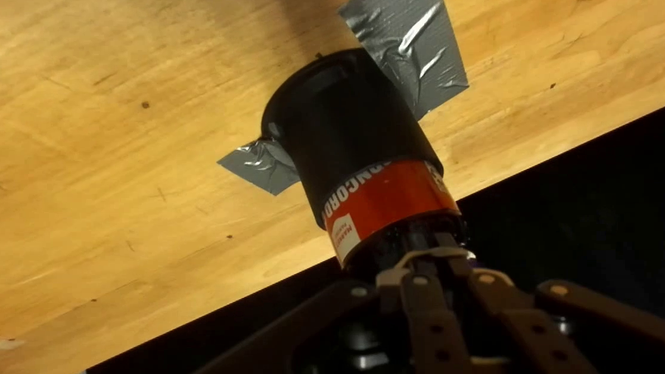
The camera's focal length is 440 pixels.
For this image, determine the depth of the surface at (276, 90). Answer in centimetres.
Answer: 24.8 cm
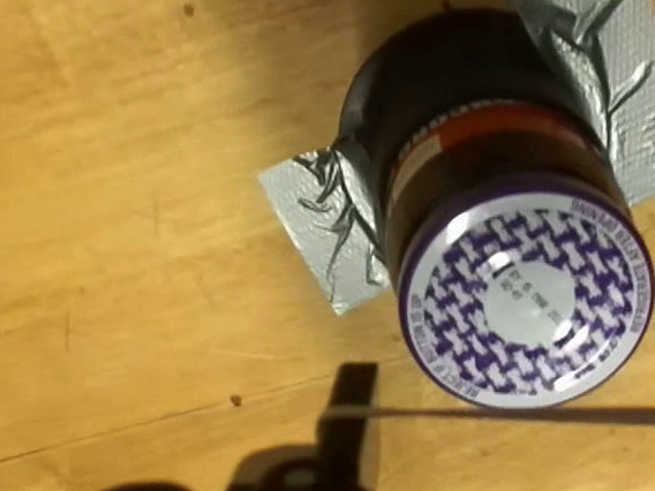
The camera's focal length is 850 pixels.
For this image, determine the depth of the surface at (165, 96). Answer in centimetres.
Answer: 32.9 cm
